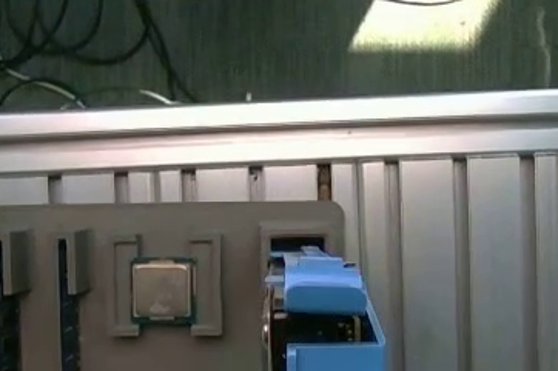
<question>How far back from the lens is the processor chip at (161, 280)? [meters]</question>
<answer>0.340 meters</answer>
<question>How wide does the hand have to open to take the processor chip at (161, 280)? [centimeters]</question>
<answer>3.4 centimeters</answer>
